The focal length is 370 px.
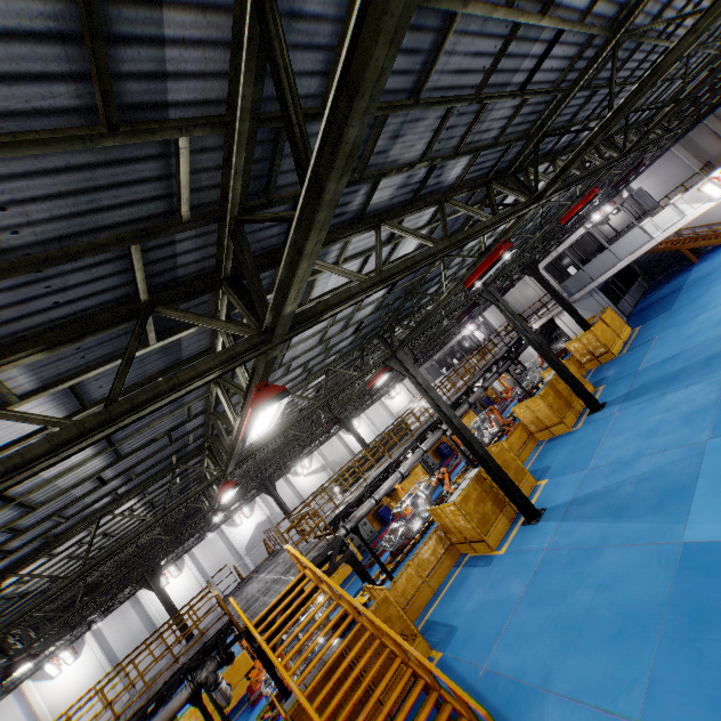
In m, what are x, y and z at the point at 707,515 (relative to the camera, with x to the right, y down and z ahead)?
(8.07, 3.59, 8.45)

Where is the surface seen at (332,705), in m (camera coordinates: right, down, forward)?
(-0.63, 7.87, 8.36)

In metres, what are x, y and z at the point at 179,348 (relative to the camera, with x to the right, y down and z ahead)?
(-2.65, -0.18, 5.36)

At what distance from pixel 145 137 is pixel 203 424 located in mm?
7564

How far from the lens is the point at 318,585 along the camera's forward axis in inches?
449

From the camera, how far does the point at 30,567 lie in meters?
9.19

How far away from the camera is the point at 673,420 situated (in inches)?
496

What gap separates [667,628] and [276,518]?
36351 mm

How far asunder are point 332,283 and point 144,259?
411 cm

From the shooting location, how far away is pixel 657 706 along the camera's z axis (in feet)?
19.8

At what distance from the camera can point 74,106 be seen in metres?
2.21

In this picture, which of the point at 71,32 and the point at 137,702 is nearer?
the point at 71,32

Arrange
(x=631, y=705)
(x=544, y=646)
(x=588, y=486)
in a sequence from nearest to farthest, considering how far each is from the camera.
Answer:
(x=631, y=705)
(x=544, y=646)
(x=588, y=486)

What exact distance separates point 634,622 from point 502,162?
33.5 ft

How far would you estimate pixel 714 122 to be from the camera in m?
25.9

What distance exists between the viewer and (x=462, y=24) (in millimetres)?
3836

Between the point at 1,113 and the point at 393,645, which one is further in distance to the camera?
the point at 393,645

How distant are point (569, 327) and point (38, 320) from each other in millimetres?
35376

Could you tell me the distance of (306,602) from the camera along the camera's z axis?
11907 millimetres

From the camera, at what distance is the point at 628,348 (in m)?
22.4

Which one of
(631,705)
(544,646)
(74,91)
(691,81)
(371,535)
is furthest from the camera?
(371,535)

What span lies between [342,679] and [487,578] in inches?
216

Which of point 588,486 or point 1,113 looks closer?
point 1,113
